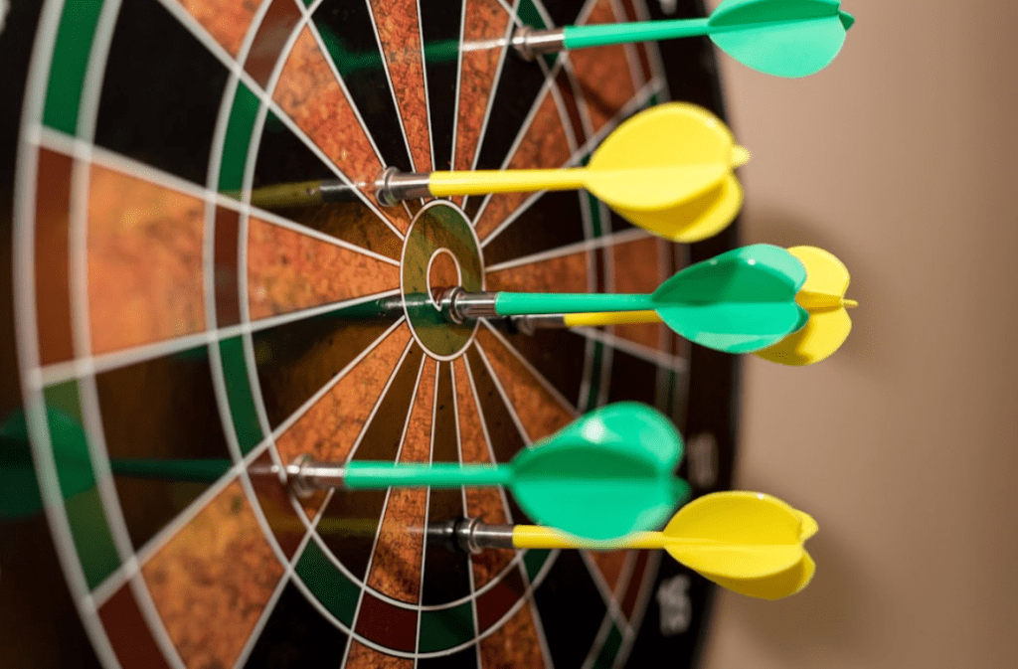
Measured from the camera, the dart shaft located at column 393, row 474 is 14 inches away.
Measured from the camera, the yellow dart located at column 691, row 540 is 15 inches away.
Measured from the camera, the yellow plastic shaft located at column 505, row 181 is 14 inches away.
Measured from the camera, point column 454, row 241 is 17 inches away.
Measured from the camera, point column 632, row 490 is 11 inches away.
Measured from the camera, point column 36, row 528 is 12 inches away.
